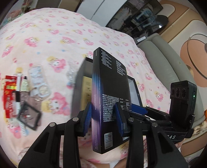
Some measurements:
As the crow flies, the black screen protector box @ (110,90) to the pink cartoon-print bedspread @ (54,38) is 489 mm.
In this image, the depth of the pink cartoon-print bedspread @ (54,38) is roughly 364 mm.
The Euclidean distance from pixel (62,39) to pixel (147,113) measures 566 mm.
The straight-line distance between pixel (140,70) and pixel (77,46) is 588 mm.
Measured in 3D, the distance from pixel (168,93) to pixel (150,73) is 279 mm.
